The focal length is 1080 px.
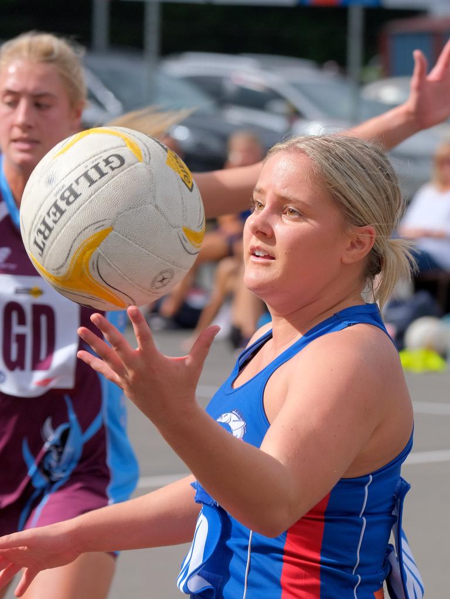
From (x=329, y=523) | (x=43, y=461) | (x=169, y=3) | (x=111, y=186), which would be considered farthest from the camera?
(x=169, y=3)

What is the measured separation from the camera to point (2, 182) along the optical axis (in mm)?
3219

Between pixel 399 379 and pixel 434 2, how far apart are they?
21.0 m

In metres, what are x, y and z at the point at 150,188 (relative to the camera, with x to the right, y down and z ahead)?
(-0.17, -0.25, 2.43)

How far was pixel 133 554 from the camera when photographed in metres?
4.70

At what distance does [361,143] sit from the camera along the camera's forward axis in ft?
7.29

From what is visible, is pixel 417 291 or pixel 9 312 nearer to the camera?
pixel 9 312

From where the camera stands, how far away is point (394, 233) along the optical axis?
8.21 ft

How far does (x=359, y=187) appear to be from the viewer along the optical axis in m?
2.10

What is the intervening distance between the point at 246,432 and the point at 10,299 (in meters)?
1.29

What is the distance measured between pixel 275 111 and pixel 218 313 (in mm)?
6317

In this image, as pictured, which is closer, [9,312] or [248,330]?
[9,312]

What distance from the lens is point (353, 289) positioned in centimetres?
219

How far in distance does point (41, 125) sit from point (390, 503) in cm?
168

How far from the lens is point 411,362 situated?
9344mm

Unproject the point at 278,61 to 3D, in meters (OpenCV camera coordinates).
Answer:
(1.26, -5.61, 25.45)

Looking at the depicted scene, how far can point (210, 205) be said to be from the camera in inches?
131

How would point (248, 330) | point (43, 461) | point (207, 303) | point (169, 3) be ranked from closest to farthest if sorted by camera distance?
point (43, 461), point (248, 330), point (207, 303), point (169, 3)

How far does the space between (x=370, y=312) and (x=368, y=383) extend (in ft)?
0.85

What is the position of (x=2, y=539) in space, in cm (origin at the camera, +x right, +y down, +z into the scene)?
(-46, 49, 221)

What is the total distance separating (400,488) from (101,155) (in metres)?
1.00

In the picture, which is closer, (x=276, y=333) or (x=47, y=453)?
(x=276, y=333)

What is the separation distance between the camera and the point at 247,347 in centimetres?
246
